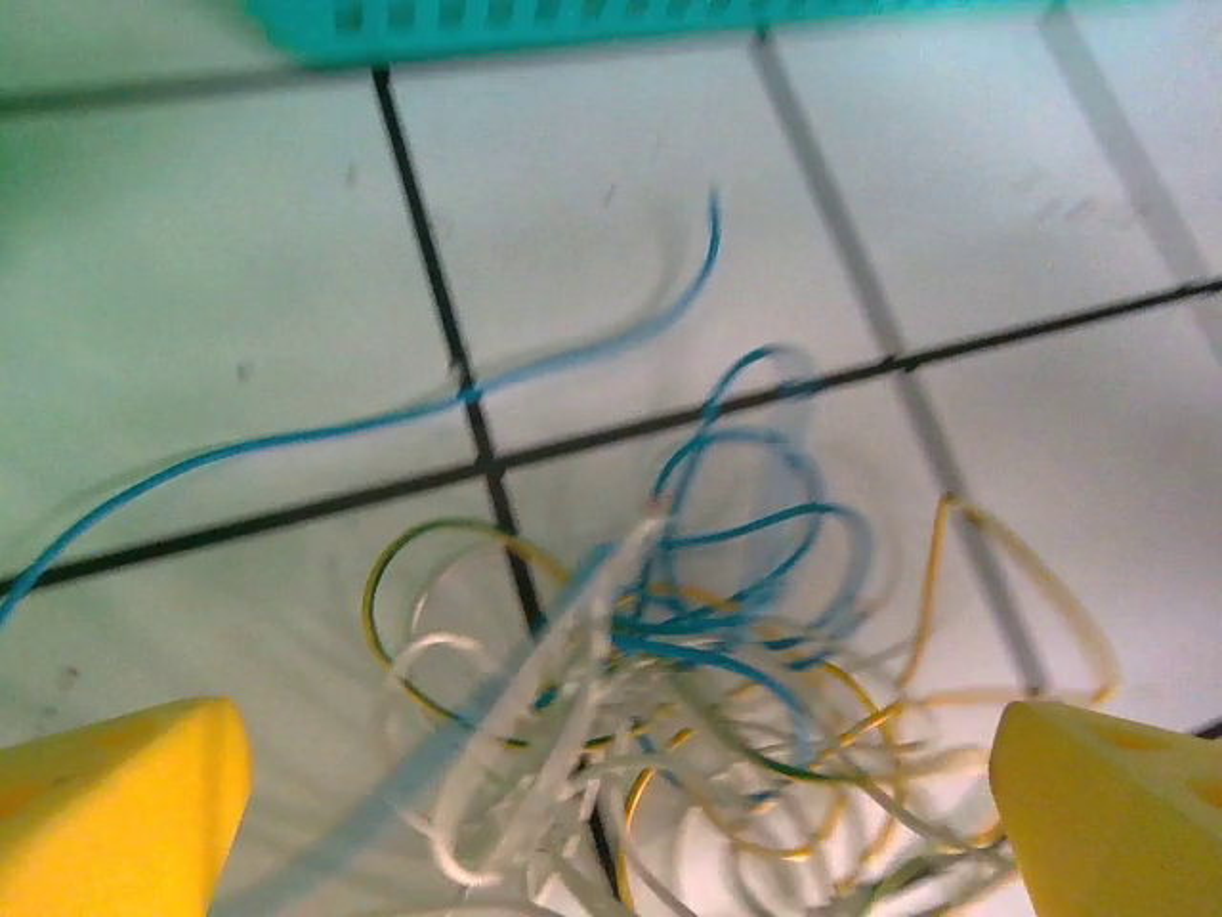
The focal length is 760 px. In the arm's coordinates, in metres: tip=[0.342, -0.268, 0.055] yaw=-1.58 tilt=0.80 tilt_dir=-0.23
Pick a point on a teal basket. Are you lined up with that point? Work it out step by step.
Teal basket: at (319, 29)
Where the gripper would land if lowered vertically: (558, 729)
Offset right in the image: about -0.055 m
Offset up in the image: about 0.135 m
Image right, in the arm's axes = (cos(yaw), sin(yaw)) = (cos(-1.58), sin(-1.58)) = (-0.009, -1.000)
Image up, in the arm's axes = (-sin(yaw), cos(yaw)) = (1.000, -0.009)
Move = offset right * image right + offset up * image up = -0.055 * (-0.009, -1.000) + 0.135 * (1.000, -0.009) = (0.135, 0.054) m
Target = tip + move = (0.342, -0.268) + (0.135, 0.054) = (0.477, -0.214) m
Distance to move = sqrt(0.135^2 + 0.054^2) = 0.145 m
Lined up (within 0.02 m)? 0.145 >= 0.02, so no
